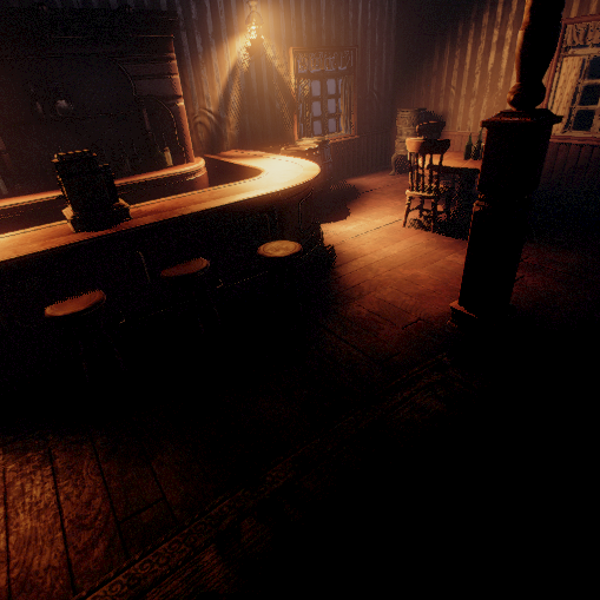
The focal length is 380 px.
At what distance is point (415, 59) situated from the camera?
7489 millimetres

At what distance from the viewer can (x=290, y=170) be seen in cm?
474

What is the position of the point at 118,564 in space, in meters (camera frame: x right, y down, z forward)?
(-0.88, 1.27, 1.84)

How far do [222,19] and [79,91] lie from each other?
242 cm

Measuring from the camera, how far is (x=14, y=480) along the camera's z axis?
2.25 metres

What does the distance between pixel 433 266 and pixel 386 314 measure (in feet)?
3.84

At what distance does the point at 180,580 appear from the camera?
1730 mm

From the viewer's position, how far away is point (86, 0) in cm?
456

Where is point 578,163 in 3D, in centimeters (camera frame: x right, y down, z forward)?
(436, -217, 600)

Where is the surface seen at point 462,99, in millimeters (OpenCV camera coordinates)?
(3047, -3776, 7056)

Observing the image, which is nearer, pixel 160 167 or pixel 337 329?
pixel 337 329

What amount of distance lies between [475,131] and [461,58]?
1.30m

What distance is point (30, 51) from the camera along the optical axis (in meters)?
4.14

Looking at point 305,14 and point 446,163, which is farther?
point 305,14

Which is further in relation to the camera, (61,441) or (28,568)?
(61,441)

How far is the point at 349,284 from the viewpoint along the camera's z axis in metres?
4.10

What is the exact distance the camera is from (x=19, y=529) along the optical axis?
6.55 ft

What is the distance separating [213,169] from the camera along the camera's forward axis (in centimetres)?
610

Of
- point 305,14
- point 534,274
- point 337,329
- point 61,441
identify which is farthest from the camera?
point 305,14

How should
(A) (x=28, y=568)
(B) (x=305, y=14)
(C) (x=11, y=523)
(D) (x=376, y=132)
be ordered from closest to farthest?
(A) (x=28, y=568)
(C) (x=11, y=523)
(B) (x=305, y=14)
(D) (x=376, y=132)

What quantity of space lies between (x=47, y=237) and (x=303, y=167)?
298 cm

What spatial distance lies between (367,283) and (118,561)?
10.3 ft

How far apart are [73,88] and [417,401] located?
18.2 feet
